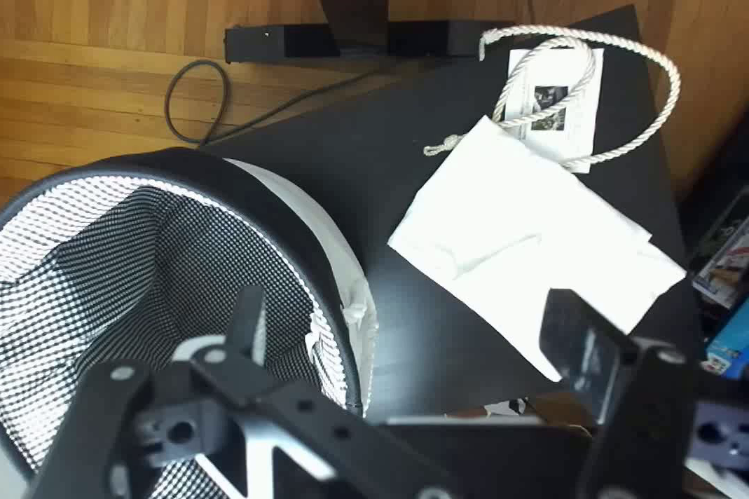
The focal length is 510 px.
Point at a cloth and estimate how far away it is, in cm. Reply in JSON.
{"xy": [507, 232], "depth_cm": 79.2}
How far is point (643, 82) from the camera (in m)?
0.738
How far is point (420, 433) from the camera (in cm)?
9.5
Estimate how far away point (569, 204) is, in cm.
76.6
